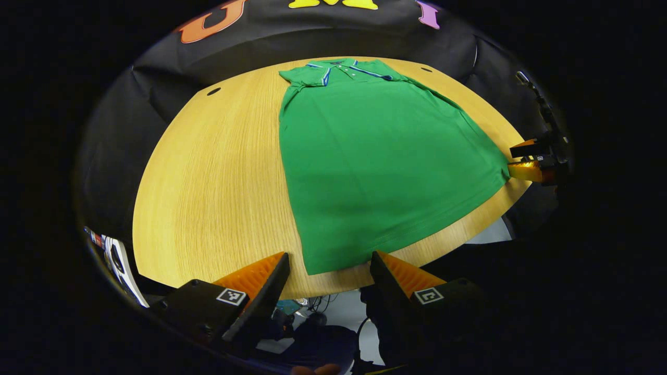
Please tell me the depth of the green polo shirt at <375, 156> as seen from the camera. I need it in m.
0.185
Tell which is farther away: pixel <267, 82> or the wooden table at <209, 182>.
pixel <267, 82>
Compare the depth of pixel <317, 210> and pixel <199, 161>; which is closer to the camera?
pixel <317, 210>
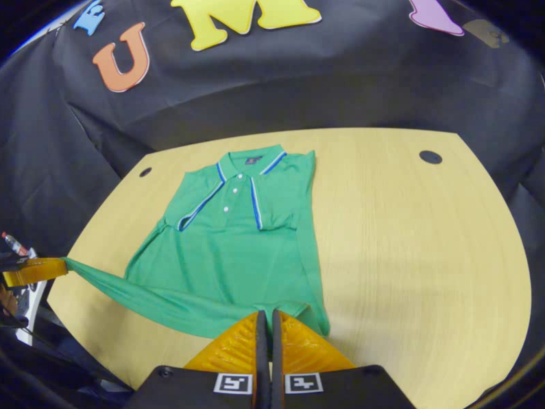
Please tell me the depth of the shirt at <233, 254> as seen from the camera. I need it in m.
0.334
Tell which is farther away: pixel <296, 230> or pixel <120, 165>.
pixel <120, 165>
Compare the depth of the table at <411, 241> and pixel <374, 120>; which is closer to the camera?
table at <411, 241>
